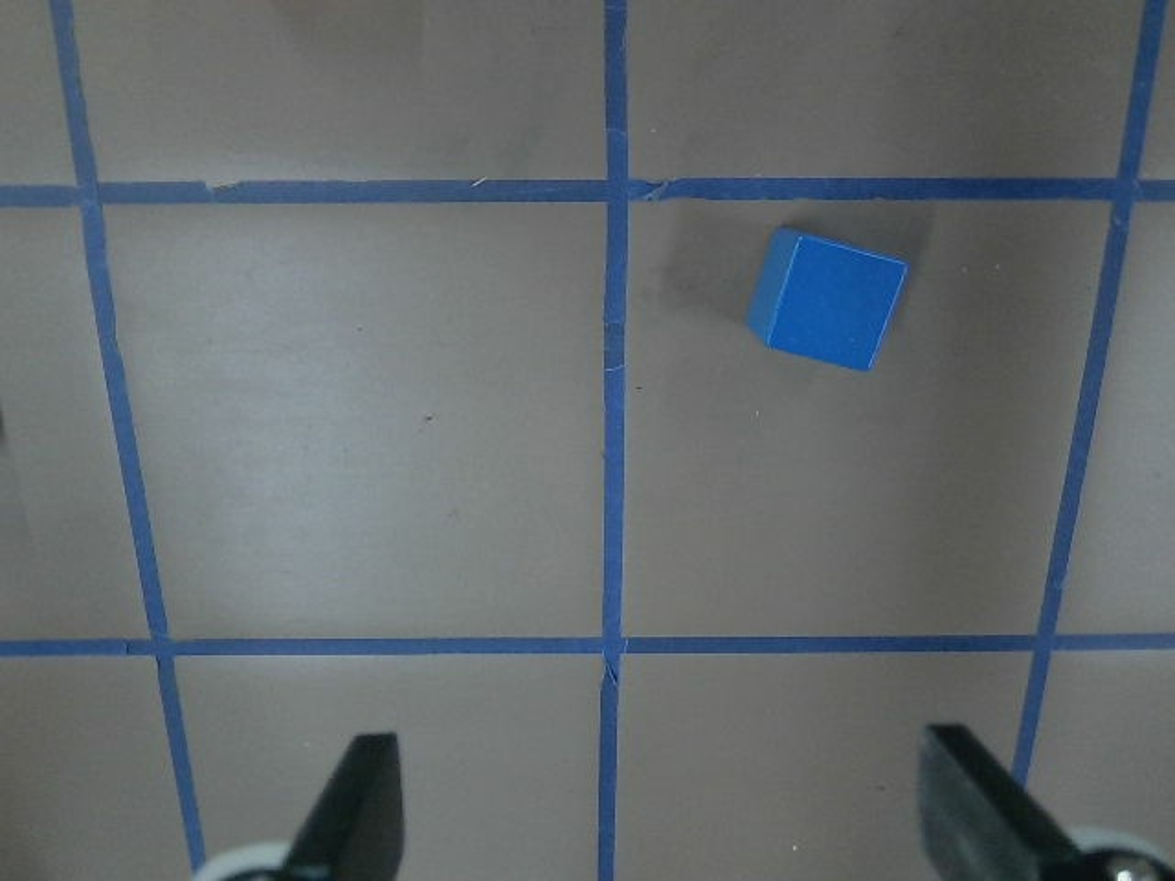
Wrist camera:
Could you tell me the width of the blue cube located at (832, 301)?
2.3 in
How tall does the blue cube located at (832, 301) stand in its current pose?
2.0 in
